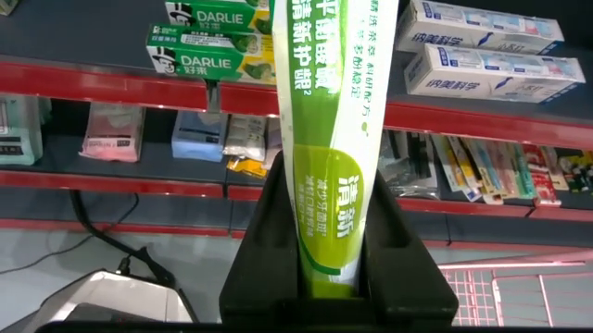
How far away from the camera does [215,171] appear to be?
2.432 feet

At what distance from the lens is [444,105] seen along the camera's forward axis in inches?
15.10

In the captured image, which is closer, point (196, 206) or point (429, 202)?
point (429, 202)

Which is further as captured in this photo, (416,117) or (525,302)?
(525,302)

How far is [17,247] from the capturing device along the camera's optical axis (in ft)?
3.513

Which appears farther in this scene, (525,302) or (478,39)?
(525,302)

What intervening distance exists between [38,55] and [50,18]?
0.179ft

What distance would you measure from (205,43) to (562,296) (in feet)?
5.764

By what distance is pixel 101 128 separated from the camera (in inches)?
27.21

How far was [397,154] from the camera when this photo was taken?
30.54 inches

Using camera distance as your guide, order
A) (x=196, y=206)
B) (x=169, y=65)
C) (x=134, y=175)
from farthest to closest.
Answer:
(x=196, y=206) → (x=134, y=175) → (x=169, y=65)

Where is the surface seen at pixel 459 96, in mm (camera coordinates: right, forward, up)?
(214, 387, 95)

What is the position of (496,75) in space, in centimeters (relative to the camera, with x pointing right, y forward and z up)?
(23.9, 35.2, 11.2)

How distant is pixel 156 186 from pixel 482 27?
0.704 metres

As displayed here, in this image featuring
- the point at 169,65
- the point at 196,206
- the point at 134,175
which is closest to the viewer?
the point at 169,65

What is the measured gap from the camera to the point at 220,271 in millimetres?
1132

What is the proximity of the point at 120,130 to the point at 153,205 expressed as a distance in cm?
44.6

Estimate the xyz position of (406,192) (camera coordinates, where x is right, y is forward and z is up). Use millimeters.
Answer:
(295, 790, -61)

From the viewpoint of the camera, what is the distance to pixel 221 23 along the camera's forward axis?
0.350 metres

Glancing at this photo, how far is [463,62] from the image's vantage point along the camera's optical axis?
1.140ft

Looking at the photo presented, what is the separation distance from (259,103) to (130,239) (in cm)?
99.8

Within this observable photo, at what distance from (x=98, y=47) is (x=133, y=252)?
956 mm

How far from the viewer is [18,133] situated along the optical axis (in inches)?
25.11
